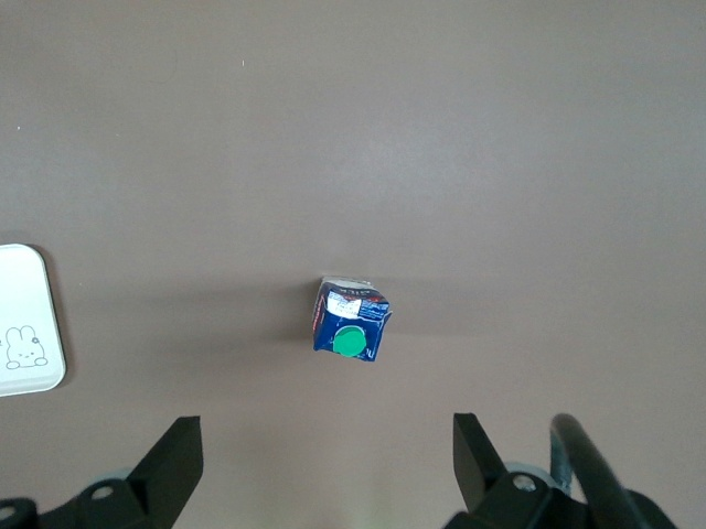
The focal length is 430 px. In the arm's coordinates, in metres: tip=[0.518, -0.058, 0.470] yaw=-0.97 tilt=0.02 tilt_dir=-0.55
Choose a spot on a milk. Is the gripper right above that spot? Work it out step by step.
Milk: pixel (350, 321)
Spot straight below the gripper: (338, 293)
Gap right in the picture ≈ 0.011 m
Gap up in the picture ≈ -0.027 m
Picture right, in the arm's axes = (cos(yaw), sin(yaw)) = (cos(-0.97), sin(-0.97)) = (0.565, -0.825)
Picture up, in the arm's axes = (-sin(yaw), cos(yaw)) = (0.825, 0.565)
Move = gap right · picture right + gap up · picture up = 0.011 · (0.565, -0.825) + (-0.027) · (0.825, 0.565) = (-0.016, -0.024) m
New position = tip + move = (0.518, -0.058) + (-0.016, -0.024) = (0.502, -0.082) m
Length of the move = √((-0.016)² + (-0.024)²) = 0.029 m
Lined up (within 0.02 m)? 0.029 ≥ 0.02, so no
